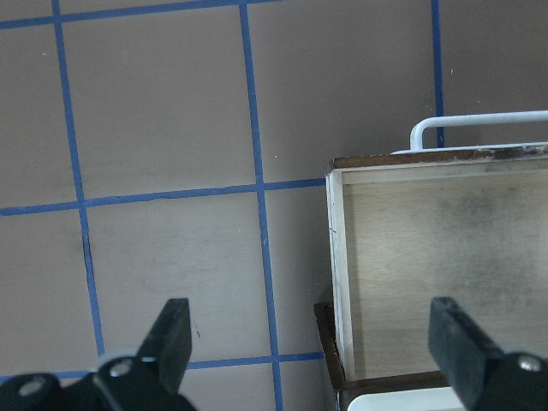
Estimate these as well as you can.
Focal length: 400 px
the handle depth along approach from the jaw tips (inches) = 9.4
the handle lateral offset from the jaws (inches; use signs: + is right) = 8.2
